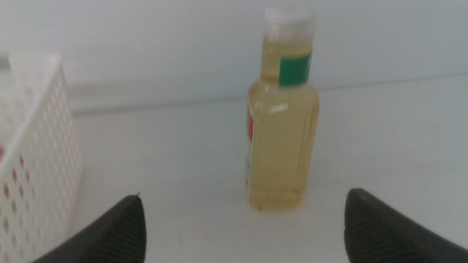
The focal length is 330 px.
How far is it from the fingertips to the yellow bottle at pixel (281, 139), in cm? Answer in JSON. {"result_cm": 19}
